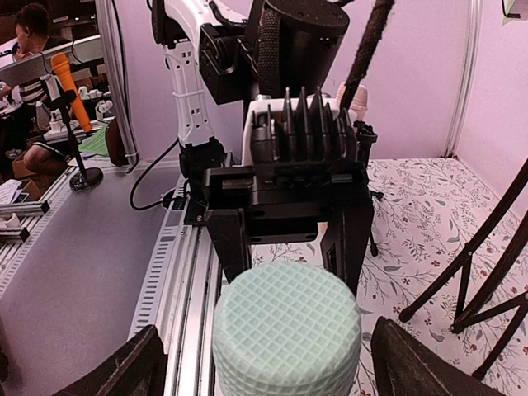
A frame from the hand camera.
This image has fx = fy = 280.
If I wanted my jaws lined up with the small tripod holder at <466, 317>, how far would I slide sideways? Right 27.6 centimetres
Relative to the claw's center line in the wrist camera, how far up or down is the small tripod holder at <466, 317>? Down 18.8 centimetres
How deep is the small tripod holder at <466, 317> relative to the fingertips, in the gripper's pointing direction? 13.2 centimetres
